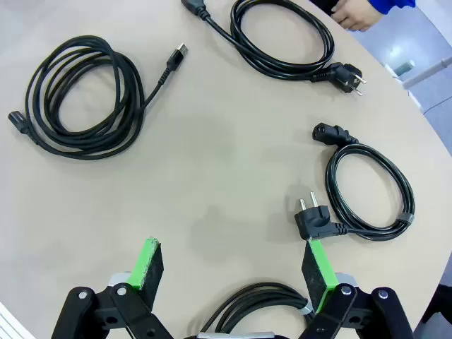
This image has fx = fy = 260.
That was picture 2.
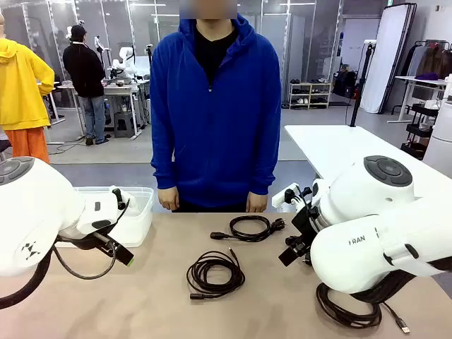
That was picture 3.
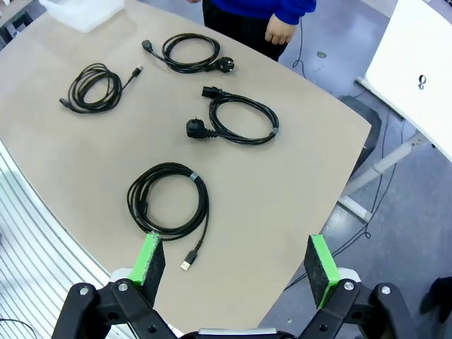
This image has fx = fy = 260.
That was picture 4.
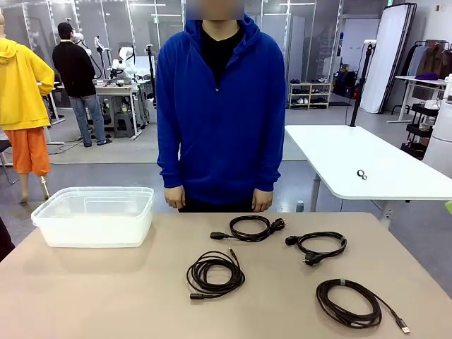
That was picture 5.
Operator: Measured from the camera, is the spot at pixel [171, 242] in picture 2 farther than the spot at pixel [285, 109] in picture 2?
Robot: No.
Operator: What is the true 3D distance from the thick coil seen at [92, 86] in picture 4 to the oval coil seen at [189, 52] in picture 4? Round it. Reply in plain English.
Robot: Around 0.26 meters.
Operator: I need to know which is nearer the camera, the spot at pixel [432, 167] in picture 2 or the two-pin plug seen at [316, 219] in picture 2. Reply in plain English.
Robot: The two-pin plug seen at [316, 219] in picture 2 is closest.
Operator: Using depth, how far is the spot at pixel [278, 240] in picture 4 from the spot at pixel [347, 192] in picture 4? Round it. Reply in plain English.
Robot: Roughly 0.99 meters in a straight line.
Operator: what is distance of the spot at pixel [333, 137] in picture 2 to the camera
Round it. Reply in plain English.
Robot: 0.27 meters from the camera.
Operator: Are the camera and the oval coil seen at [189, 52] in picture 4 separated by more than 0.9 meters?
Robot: No.
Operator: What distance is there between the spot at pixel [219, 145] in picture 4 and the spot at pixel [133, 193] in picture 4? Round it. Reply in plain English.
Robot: My estimate is 0.19 meters.
